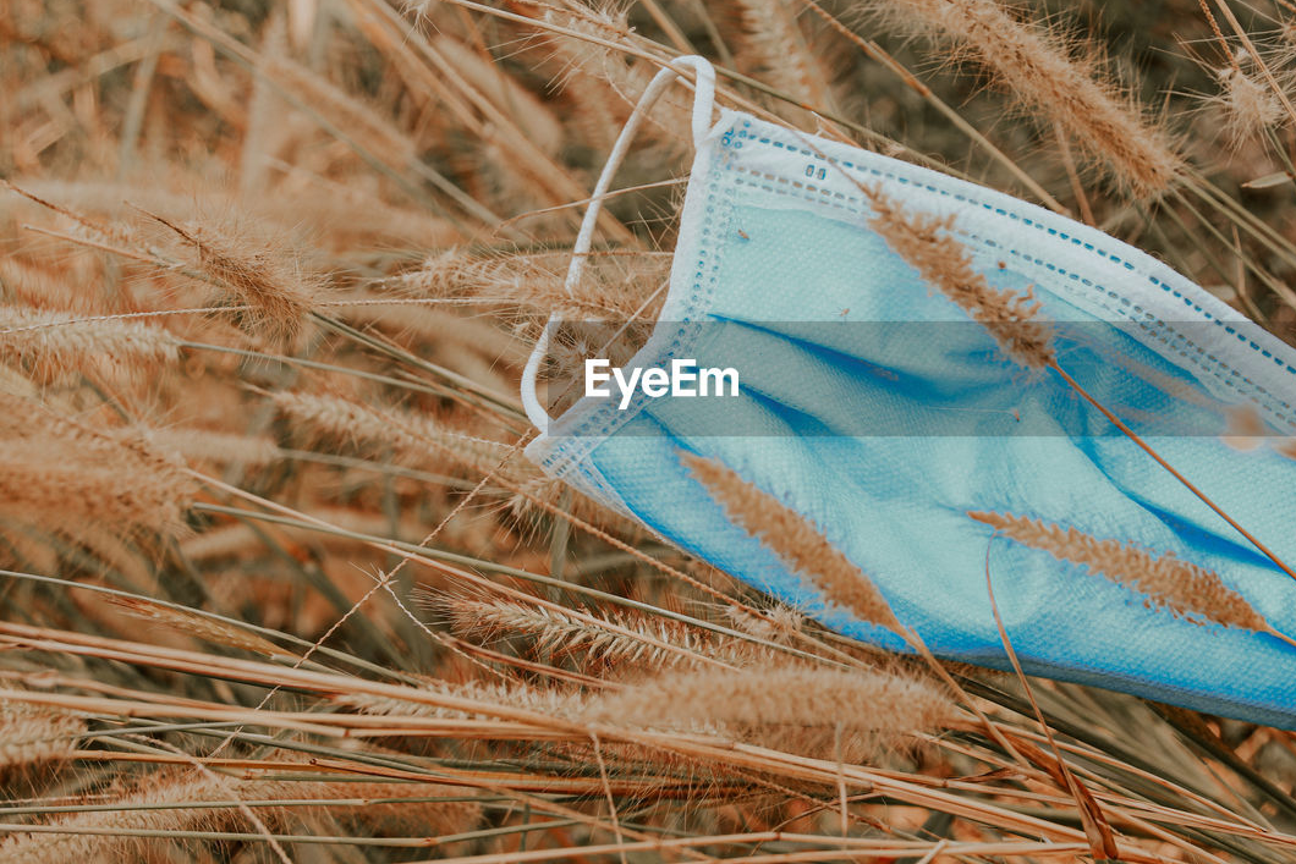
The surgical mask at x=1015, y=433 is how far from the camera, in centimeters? The surgical mask at x=1015, y=433 sits about 24.2 cm away.
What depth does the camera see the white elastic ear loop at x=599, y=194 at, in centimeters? It's about 22.8 cm away.
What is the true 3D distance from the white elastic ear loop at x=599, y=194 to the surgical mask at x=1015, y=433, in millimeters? About 102 mm, straight-line.
